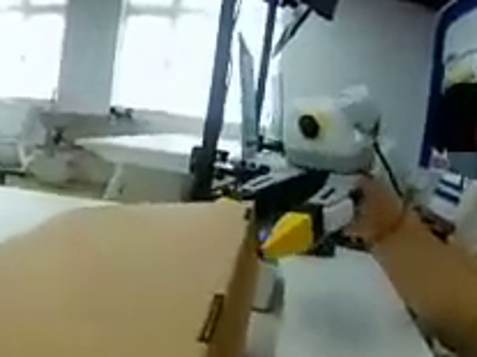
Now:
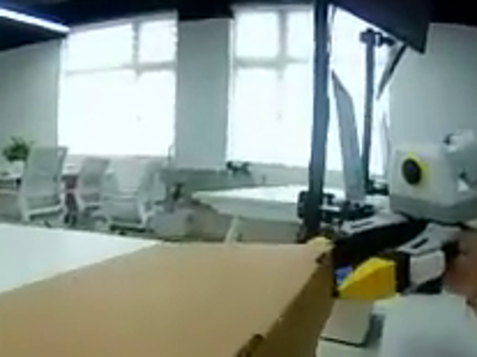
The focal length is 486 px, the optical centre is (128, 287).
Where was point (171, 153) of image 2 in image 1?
[54, 96]
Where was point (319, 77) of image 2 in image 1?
[223, 35]
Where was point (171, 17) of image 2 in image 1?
out of view
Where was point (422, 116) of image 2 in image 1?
[314, 74]
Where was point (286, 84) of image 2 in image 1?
[178, 33]
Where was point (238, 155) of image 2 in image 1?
[122, 101]
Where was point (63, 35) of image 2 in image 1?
out of view
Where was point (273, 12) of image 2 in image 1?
out of view
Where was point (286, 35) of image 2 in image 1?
out of view
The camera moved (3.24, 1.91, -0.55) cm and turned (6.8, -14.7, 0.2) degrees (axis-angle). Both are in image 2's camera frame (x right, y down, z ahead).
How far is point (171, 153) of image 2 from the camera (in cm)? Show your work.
Same point in image 1: (54, 96)
Lens distortion: too large to triangulate
Estimated depth ≈ 481.2 cm
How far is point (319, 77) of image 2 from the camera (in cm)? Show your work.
Same point in image 1: (223, 35)
Lens distortion: too large to triangulate
Estimated depth ≈ 89.7 cm
